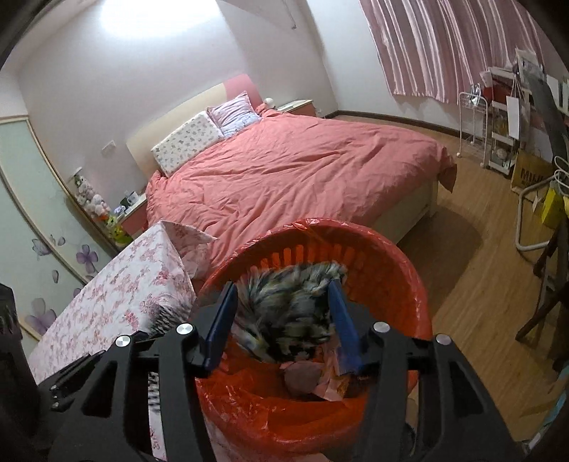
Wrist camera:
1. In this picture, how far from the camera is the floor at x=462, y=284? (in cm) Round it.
73
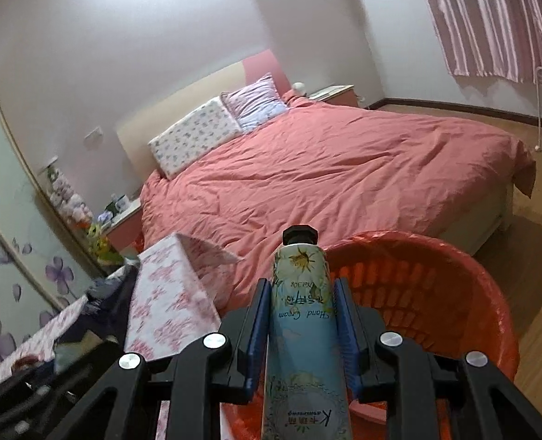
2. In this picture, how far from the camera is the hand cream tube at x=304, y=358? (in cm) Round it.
9
